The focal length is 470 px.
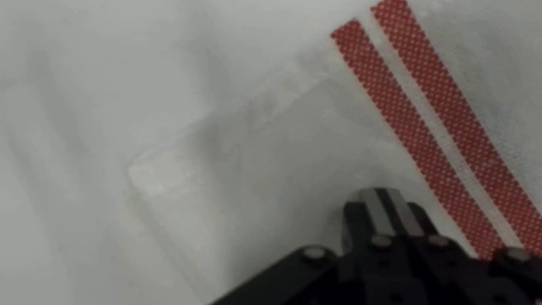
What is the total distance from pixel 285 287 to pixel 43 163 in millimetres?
149

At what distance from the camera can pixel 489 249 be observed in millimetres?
174

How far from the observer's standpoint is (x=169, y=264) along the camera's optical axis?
21.4 centimetres

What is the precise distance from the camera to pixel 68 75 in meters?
0.198

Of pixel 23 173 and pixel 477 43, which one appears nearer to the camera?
pixel 477 43

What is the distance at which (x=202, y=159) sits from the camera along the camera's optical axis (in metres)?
0.189

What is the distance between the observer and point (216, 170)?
0.188 meters

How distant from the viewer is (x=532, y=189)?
0.168m

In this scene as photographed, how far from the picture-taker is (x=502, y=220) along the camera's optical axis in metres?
0.172

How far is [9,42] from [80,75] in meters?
0.033

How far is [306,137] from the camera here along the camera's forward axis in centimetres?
17.9

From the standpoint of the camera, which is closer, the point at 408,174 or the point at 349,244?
the point at 349,244

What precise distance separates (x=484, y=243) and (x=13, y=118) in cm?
20.1

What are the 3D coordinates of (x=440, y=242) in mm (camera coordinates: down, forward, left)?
(25, 125, -46)

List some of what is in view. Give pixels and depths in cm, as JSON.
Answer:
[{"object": "towel", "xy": [292, 163], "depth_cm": 18.2}]

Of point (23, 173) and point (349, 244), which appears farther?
point (23, 173)

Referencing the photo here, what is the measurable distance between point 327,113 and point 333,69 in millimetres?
16

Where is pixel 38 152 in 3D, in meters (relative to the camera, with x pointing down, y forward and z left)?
(0.000, 0.211, 0.102)
